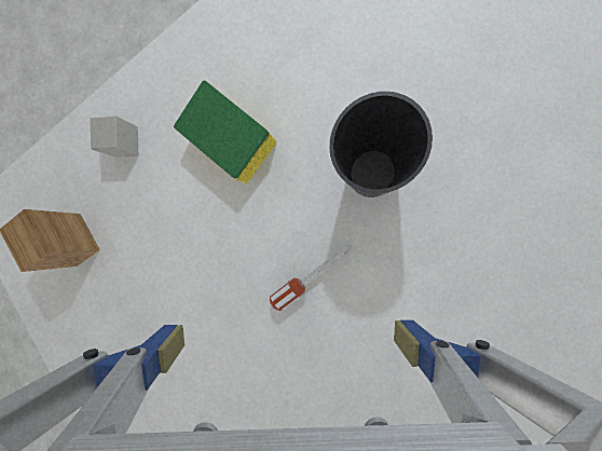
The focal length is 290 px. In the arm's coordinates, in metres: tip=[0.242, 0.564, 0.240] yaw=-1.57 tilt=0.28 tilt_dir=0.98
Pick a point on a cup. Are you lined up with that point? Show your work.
Cup: at (380, 142)
Where the gripper would land: (329, 276)
Gap right in the picture ≈ 0.051 m
Gap up in the picture ≈ 0.134 m
Picture right, in the arm's axes = (cos(yaw), sin(yaw)) = (cos(-1.57), sin(-1.57)) = (0.001, -1.000)
Picture up, in the arm's axes = (-sin(yaw), cos(yaw)) = (1.000, 0.001)
Move = gap right · picture right + gap up · picture up = 0.051 · (0.001, -1.000) + 0.134 · (1.000, 0.001) = (0.134, -0.051) m
Goal = tip + move = (0.242, 0.564) + (0.134, -0.051) = (0.376, 0.513) m
Length of the move = √(0.134² + (-0.051)²) = 0.143 m
Lined up (within 0.02 m)? 0.143 ≥ 0.02, so no
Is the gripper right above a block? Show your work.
Block: at (113, 136)
Where the gripper would land: (329, 276)
Gap right in the picture ≈ -0.238 m
Gap up in the picture ≈ 0.158 m
Picture right, in the arm's axes = (cos(yaw), sin(yaw)) = (cos(-1.57), sin(-1.57)) = (0.001, -1.000)
Picture up, in the arm's axes = (-sin(yaw), cos(yaw)) = (1.000, 0.001)
Move = gap right · picture right + gap up · picture up = -0.238 · (0.001, -1.000) + 0.158 · (1.000, 0.001) = (0.158, 0.238) m
Goal = tip + move = (0.242, 0.564) + (0.158, 0.238) = (0.400, 0.802) m
Length of the move = √(0.158² + 0.238²) = 0.286 m
Lined up (within 0.02 m)? 0.286 ≥ 0.02, so no
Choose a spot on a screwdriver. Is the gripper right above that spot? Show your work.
Screwdriver: at (298, 286)
Where the gripper would land: (329, 276)
Gap right in the picture ≈ -0.032 m
Gap up in the picture ≈ -0.009 m
Picture right, in the arm's axes = (cos(yaw), sin(yaw)) = (cos(-1.57), sin(-1.57)) = (0.001, -1.000)
Picture up, in the arm's axes = (-sin(yaw), cos(yaw)) = (1.000, 0.001)
Move = gap right · picture right + gap up · picture up = -0.032 · (0.001, -1.000) + (-0.009) · (1.000, 0.001) = (-0.009, 0.032) m
Goal = tip + move = (0.242, 0.564) + (-0.009, 0.032) = (0.233, 0.596) m
Length of the move = √((-0.009)² + 0.032²) = 0.033 m
Lined up (within 0.02 m)? 0.033 ≥ 0.02, so no
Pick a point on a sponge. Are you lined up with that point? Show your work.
Sponge: at (224, 133)
Where the gripper would land: (329, 276)
Gap right in the picture ≈ -0.104 m
Gap up in the picture ≈ 0.151 m
Picture right, in the arm's axes = (cos(yaw), sin(yaw)) = (cos(-1.57), sin(-1.57)) = (0.001, -1.000)
Picture up, in the arm's axes = (-sin(yaw), cos(yaw)) = (1.000, 0.001)
Move = gap right · picture right + gap up · picture up = -0.104 · (0.001, -1.000) + 0.151 · (1.000, 0.001) = (0.151, 0.104) m
Goal = tip + move = (0.242, 0.564) + (0.151, 0.104) = (0.393, 0.668) m
Length of the move = √(0.151² + 0.104²) = 0.183 m
Lined up (within 0.02 m)? 0.183 ≥ 0.02, so no
